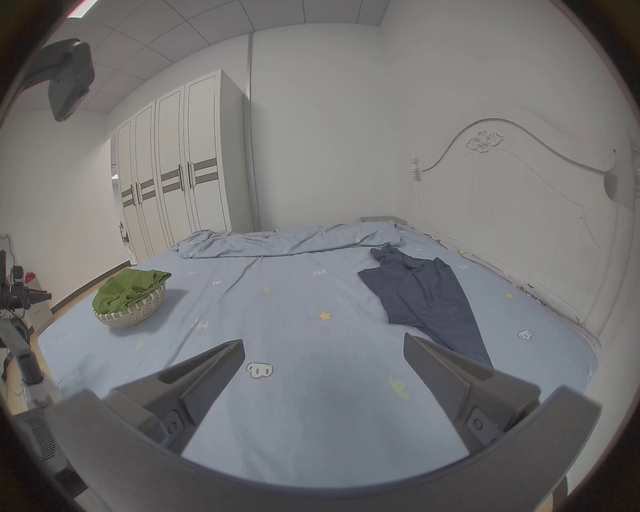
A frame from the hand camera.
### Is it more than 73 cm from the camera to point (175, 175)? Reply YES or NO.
YES.

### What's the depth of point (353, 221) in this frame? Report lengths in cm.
About 188.1 cm.

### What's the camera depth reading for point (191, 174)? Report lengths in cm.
About 122.9 cm.

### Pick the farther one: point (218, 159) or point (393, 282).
Point (218, 159).

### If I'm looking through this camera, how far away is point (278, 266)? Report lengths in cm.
About 72.5 cm.

